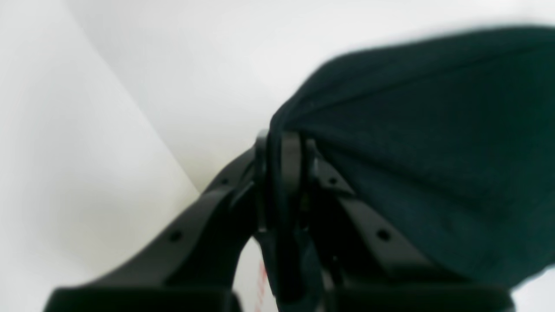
The spot at pixel (413, 272) has a depth from the camera of 52 mm.
Looking through the camera, the spot at pixel (550, 289) is about 389 mm away.
Looking through the camera, the spot at pixel (152, 261) is about 55 mm away.
The distance separating the spot at pixel (550, 289) and the spot at pixel (413, 272) is roughly 580 mm.
